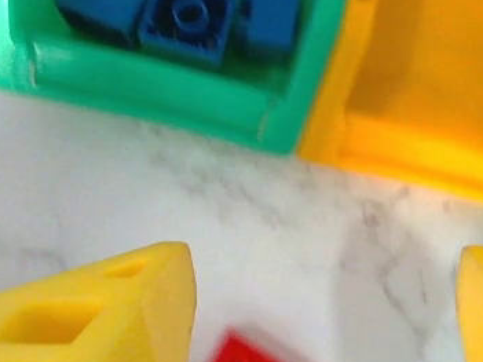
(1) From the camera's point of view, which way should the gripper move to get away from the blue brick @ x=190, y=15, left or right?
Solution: Right
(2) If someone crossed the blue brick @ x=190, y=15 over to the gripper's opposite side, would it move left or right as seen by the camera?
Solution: Right
